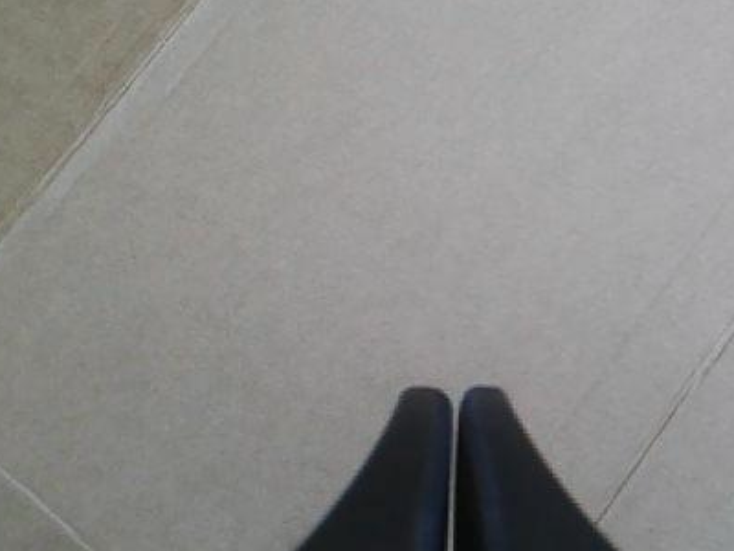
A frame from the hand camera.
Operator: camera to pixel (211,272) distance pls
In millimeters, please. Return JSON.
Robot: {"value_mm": 269}
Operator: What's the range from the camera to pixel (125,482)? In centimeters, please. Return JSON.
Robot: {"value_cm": 26.6}
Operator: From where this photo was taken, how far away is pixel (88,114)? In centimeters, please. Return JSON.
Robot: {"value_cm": 28.4}
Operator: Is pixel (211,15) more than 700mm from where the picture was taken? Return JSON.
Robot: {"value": false}
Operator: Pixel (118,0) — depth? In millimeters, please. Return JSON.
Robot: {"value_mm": 288}
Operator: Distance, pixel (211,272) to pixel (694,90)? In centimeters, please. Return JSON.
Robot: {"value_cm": 14.9}
